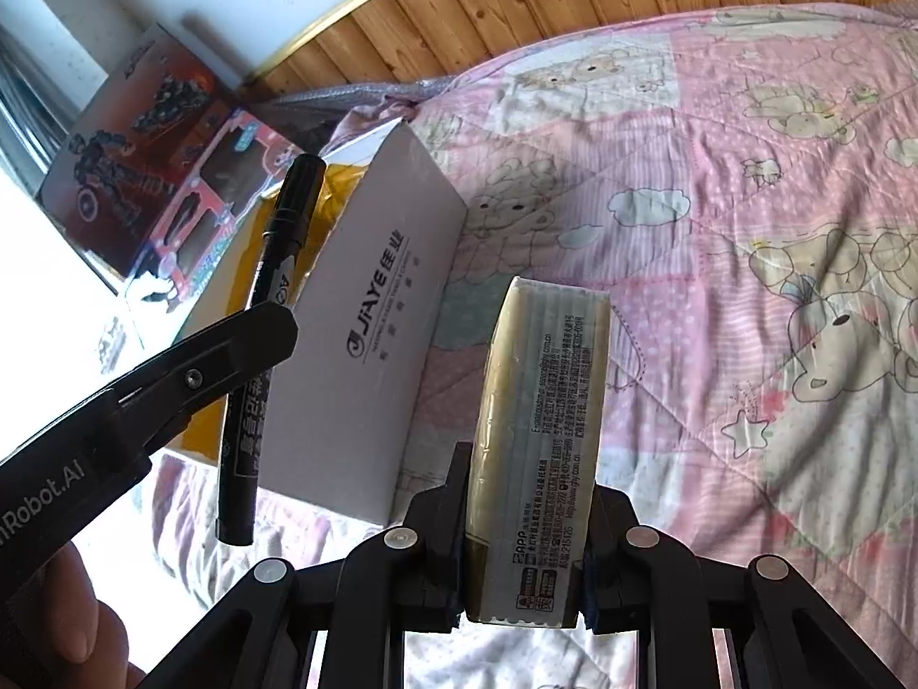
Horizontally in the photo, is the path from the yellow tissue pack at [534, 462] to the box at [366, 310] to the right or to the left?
left
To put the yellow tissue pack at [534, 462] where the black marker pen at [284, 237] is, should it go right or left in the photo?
left
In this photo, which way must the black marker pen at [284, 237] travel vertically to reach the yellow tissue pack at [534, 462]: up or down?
down
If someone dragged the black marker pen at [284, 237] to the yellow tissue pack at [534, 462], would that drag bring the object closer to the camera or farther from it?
closer
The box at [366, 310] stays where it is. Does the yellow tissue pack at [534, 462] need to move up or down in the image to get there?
up
